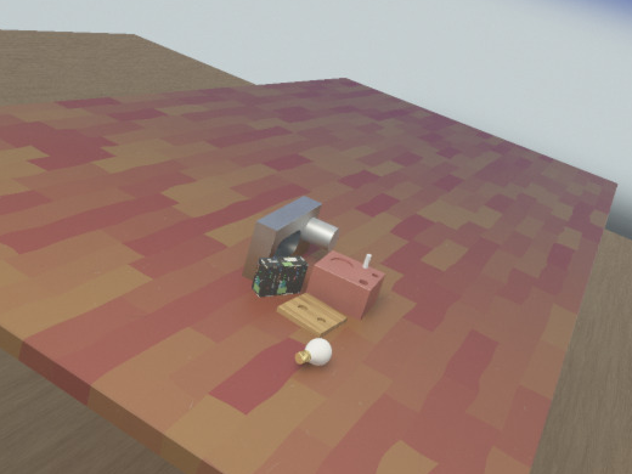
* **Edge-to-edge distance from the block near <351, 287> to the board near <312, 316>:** 0.2 inches
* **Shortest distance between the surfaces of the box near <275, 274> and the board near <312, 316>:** 0.4 inches
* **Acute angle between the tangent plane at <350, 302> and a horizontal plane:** 90 degrees
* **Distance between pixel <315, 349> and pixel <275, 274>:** 6.0 inches
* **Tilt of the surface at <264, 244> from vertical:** 0 degrees
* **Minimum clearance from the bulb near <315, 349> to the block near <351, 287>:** 4.7 inches
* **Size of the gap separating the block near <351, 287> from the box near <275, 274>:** 0.3 inches
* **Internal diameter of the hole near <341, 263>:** 1.4 inches
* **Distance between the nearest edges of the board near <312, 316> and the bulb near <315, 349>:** 1.5 inches
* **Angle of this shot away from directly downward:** 66 degrees
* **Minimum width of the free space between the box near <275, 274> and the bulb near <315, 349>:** 5.0 inches
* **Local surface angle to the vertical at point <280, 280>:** 0 degrees
